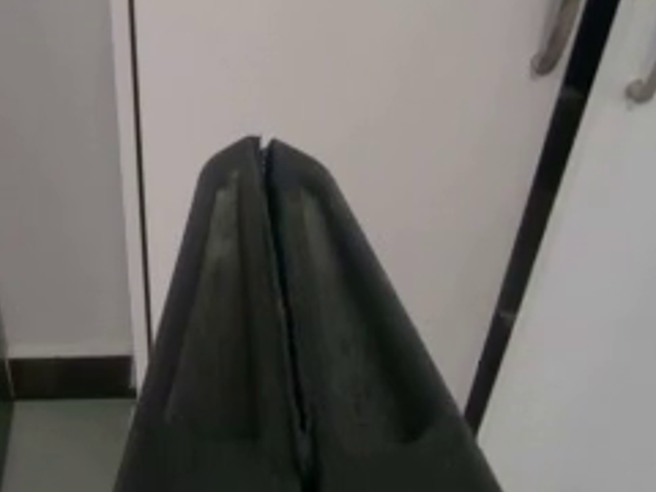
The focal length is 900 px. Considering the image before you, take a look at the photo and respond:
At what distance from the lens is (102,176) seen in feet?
2.866

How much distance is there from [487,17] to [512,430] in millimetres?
464

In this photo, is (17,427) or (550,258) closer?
(550,258)

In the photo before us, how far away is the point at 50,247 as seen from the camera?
0.930 metres

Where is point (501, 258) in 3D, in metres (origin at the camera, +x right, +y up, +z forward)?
(0.135, -0.009, 0.741)

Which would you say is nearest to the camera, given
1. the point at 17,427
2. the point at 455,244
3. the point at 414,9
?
the point at 414,9

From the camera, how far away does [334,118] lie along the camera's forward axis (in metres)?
0.622

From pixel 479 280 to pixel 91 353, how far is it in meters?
0.511

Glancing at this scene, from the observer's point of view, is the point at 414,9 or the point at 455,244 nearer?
the point at 414,9

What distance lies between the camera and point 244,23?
55.9 centimetres

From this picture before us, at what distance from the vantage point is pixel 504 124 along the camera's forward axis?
649 mm

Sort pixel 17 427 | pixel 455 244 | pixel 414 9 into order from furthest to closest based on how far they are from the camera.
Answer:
pixel 17 427
pixel 455 244
pixel 414 9

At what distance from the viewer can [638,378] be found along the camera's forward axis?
0.875 metres

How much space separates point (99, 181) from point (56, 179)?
0.044 metres

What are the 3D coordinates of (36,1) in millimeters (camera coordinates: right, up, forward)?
(-251, 211, 736)

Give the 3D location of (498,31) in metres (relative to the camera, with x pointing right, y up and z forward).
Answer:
(0.108, 0.139, 0.594)

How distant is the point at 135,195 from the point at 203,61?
119 millimetres

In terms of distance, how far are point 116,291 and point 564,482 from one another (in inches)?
20.38

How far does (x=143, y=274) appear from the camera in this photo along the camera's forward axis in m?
0.677

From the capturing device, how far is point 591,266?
0.764m

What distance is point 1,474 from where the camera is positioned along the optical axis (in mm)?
956

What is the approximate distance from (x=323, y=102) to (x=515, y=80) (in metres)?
0.129
